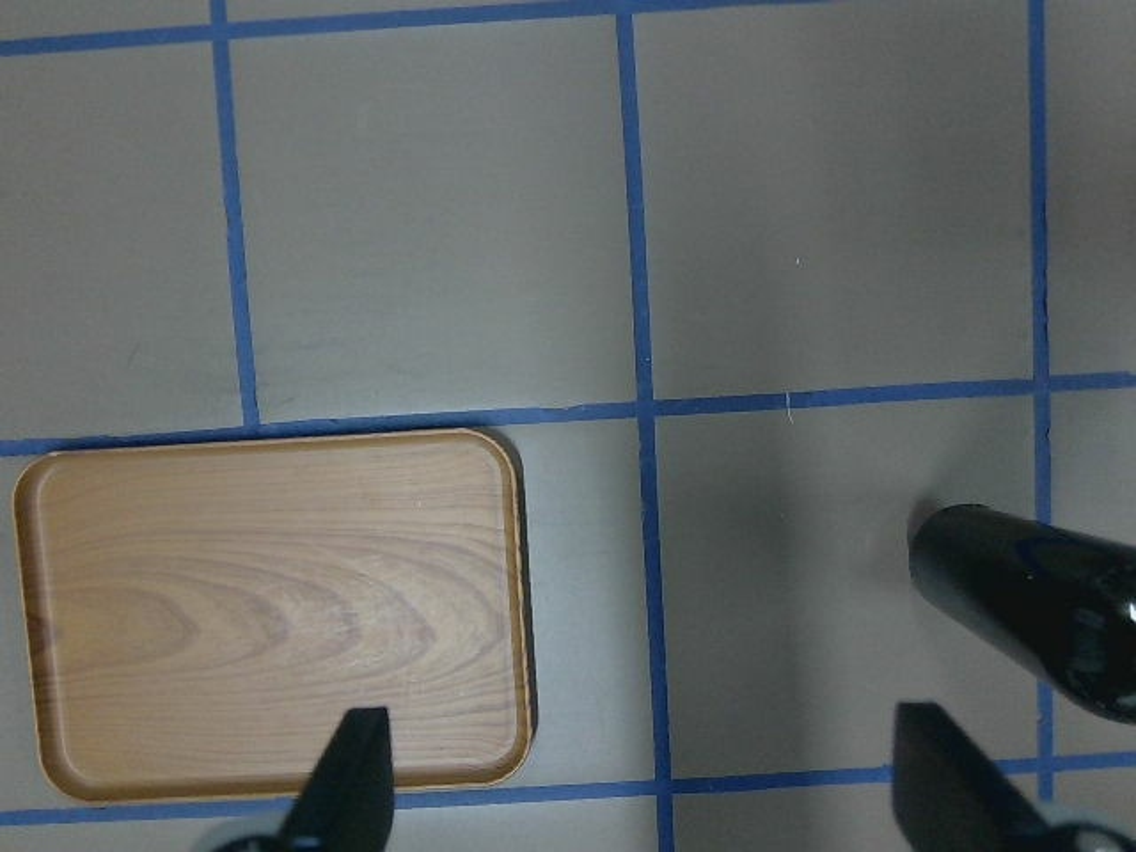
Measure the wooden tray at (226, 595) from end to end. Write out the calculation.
True span ≈ 31.1 cm
Edge pixels: (29, 632), (523, 603)
Apparent span = √((523 - 29)² + (632 - 603)²) = 495 px
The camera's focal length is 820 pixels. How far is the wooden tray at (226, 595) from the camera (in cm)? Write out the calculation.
Depth = focal length × true span / apparent span = 820 × 31.1 / 495 = 51.5 cm
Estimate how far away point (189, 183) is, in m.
0.498
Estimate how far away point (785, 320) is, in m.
0.501
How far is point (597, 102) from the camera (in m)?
0.493
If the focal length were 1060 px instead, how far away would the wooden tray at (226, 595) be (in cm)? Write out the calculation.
Depth = focal length × true span / apparent span = 1060 × 31.1 / 495 = 66.6 cm
